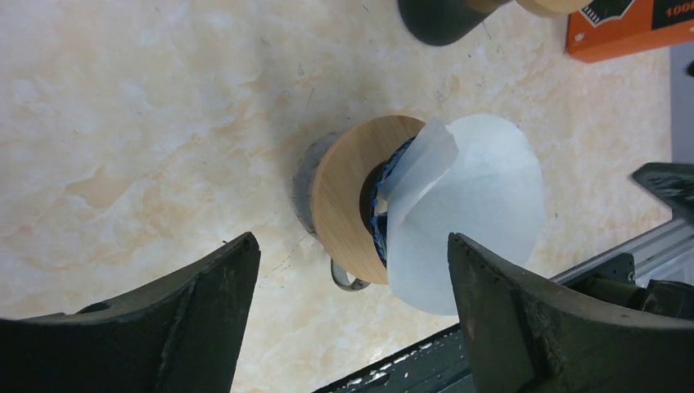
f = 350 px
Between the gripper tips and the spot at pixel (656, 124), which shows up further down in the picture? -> The gripper tips.
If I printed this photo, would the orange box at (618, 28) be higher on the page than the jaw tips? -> Yes.
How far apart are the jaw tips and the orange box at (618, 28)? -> 17.5 inches.
